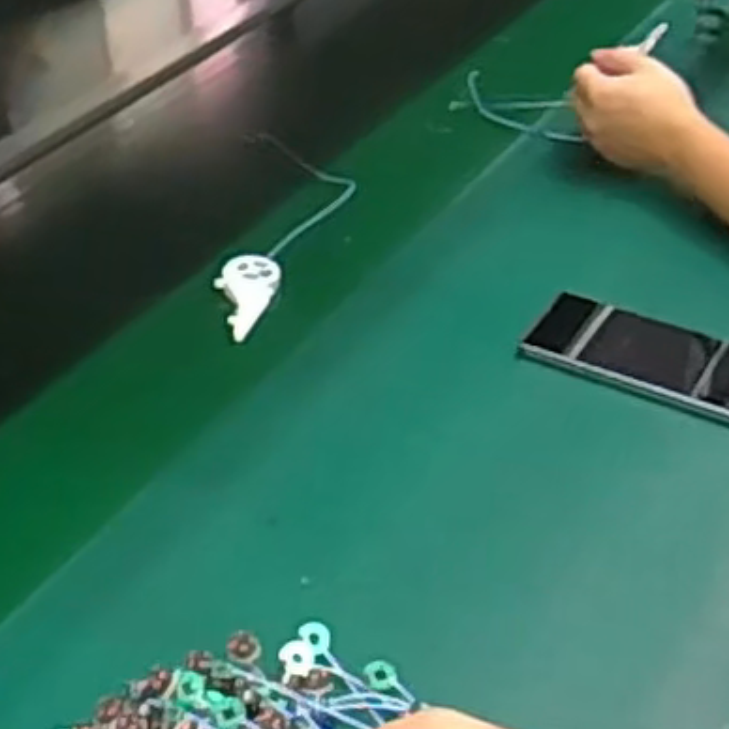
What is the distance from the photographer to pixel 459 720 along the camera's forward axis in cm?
45.1

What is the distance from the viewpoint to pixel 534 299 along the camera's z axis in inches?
34.63

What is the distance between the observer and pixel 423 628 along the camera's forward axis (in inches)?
26.45

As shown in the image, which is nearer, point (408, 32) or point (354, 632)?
point (354, 632)

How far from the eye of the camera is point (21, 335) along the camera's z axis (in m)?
2.039

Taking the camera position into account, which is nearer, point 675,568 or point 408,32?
point 675,568

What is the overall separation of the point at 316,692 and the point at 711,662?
0.710 ft

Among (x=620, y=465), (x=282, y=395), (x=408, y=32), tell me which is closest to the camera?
(x=620, y=465)

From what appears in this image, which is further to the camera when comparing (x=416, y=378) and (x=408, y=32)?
(x=408, y=32)

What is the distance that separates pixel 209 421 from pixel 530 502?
235mm

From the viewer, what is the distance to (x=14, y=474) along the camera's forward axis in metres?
0.790

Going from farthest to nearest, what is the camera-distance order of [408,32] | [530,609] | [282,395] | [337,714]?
[408,32], [282,395], [530,609], [337,714]

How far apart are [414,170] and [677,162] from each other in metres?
0.219

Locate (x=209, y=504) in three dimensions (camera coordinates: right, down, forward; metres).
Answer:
(-0.095, 0.085, 0.715)

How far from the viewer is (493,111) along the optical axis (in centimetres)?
114.0

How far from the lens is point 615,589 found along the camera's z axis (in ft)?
2.301

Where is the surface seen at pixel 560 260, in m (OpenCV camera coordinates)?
(0.149, -0.080, 0.905)

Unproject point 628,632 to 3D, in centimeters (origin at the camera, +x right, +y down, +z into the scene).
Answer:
(14.9, 15.1, 67.6)

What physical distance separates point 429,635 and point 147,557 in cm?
16.7

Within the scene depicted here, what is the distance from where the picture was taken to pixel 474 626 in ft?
2.221

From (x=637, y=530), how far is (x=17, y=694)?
1.232 feet

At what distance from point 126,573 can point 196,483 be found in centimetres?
8.7

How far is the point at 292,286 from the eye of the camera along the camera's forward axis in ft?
3.040
